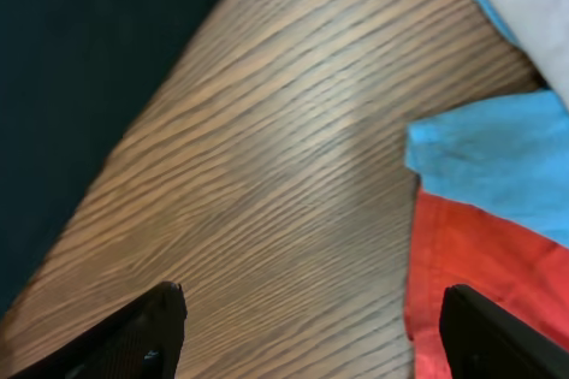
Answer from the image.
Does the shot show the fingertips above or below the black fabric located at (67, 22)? below
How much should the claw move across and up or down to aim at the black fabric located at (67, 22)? 15.6 cm left; 4.9 cm up
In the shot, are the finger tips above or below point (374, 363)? above
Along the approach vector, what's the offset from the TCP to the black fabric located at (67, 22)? 18.6 cm
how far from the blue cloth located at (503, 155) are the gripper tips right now 14.8 cm
